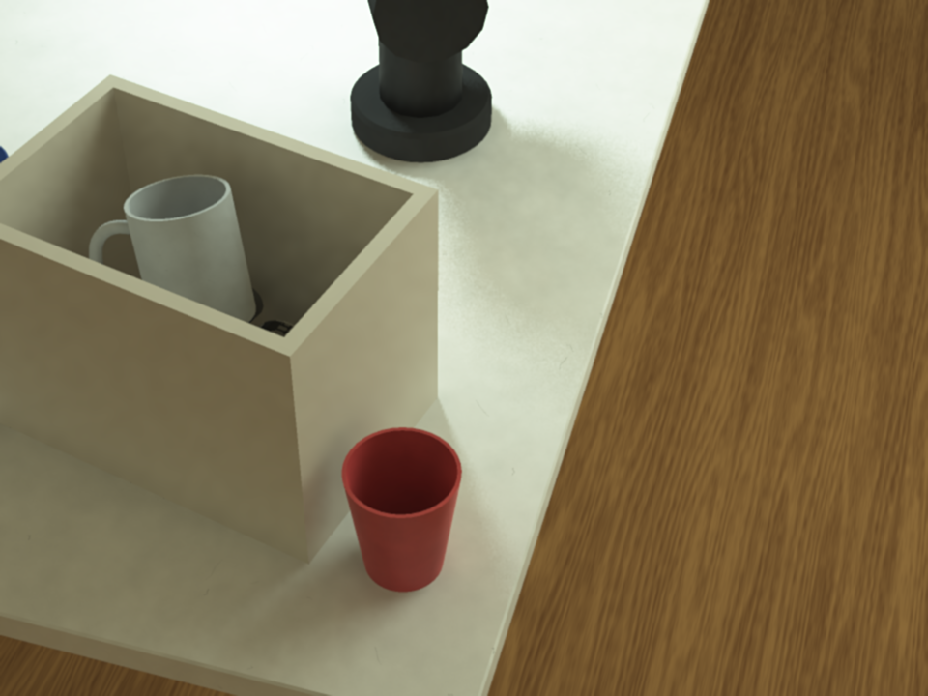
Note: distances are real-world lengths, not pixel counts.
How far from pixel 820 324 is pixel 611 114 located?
95.8 centimetres

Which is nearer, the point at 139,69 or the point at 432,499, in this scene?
the point at 432,499

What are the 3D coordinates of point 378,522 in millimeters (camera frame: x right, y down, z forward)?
(-60, 122, 1113)

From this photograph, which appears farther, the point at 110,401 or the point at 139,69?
the point at 139,69

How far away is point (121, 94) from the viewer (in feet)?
4.138

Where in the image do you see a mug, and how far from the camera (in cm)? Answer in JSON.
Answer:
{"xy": [187, 243], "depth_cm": 116.3}

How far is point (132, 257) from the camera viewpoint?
4.502 feet

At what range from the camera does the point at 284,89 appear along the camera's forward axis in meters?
1.637

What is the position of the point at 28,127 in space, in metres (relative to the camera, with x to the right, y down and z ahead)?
(-0.433, -0.220, 1.586)

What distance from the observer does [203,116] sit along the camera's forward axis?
4.050 feet

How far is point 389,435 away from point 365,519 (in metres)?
0.073

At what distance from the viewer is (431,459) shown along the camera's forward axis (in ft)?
3.841

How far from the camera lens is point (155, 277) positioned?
1.184 meters

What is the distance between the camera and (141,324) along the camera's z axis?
3.637 ft

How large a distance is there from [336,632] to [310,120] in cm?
62.4

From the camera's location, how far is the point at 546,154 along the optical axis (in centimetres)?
156.5

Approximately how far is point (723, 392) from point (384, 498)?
123.8 centimetres
